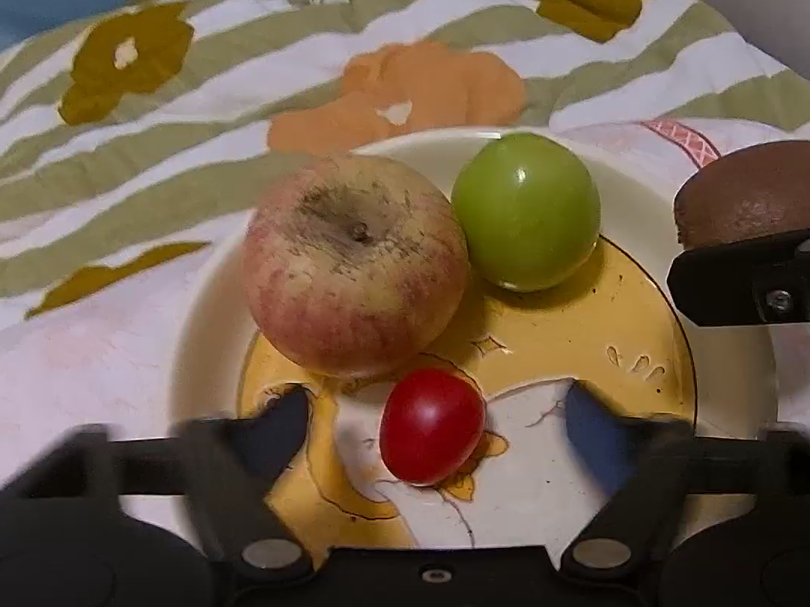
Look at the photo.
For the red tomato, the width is 30 mm.
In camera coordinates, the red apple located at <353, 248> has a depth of 154 mm.
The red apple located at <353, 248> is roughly 67 mm across.
